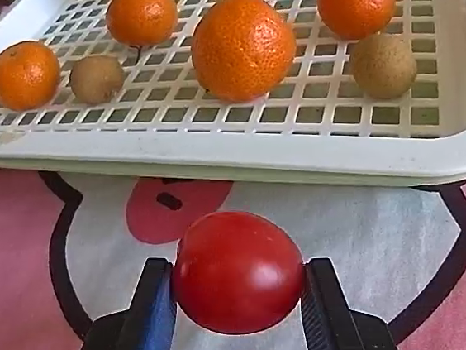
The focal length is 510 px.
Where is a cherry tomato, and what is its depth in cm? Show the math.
Pixel: (238, 275)
Opposite edges: (227, 332), (250, 214)
Size in the image = √((250 − 227)² + (332 − 214)²) = 120 px
Actual size ≈ 2.8 cm
Depth = focal length × actual size / size in the image = 510 × 2.8 / 120 = 11.9 cm
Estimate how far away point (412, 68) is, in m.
0.189
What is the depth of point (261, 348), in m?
0.152
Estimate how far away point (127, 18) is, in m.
0.262
